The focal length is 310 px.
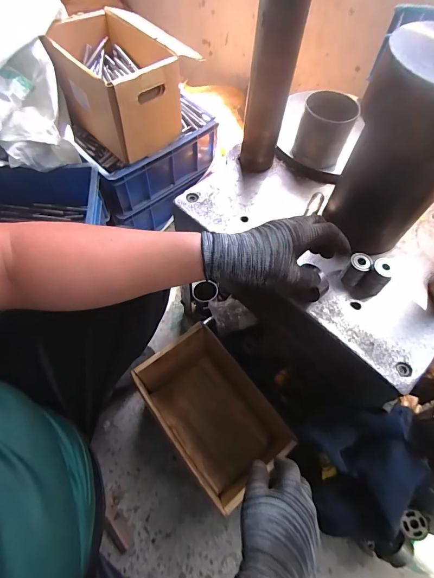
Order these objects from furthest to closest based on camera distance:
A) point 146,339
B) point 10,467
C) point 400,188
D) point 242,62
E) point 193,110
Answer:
point 242,62, point 193,110, point 146,339, point 400,188, point 10,467

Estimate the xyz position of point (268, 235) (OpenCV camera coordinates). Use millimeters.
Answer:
(60, -62, 362)

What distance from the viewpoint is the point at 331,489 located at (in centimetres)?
55.3

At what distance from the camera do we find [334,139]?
51.2 centimetres

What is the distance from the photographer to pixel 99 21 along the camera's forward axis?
2.463 feet

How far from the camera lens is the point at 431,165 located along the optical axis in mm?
340

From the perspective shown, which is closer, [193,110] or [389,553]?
[389,553]

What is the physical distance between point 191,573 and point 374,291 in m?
0.659

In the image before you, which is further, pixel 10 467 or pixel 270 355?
pixel 270 355

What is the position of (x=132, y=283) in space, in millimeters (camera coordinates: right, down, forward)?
(-103, -6, 375)

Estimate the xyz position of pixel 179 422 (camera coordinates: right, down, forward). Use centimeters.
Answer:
(-9.0, 32.4, 75.5)

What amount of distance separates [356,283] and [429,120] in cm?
22.2

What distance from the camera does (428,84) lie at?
0.289 meters

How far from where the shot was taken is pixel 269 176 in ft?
1.887

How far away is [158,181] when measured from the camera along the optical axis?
2.965 ft

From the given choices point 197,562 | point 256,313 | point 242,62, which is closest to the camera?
point 256,313

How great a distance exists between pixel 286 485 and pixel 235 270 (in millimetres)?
260

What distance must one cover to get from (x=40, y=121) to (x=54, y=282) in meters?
0.491

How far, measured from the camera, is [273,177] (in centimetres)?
57.4

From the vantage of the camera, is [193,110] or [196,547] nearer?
[196,547]

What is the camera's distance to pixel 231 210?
1.751 feet

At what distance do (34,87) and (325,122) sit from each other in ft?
1.969

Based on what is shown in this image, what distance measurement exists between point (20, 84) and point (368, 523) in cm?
105.5
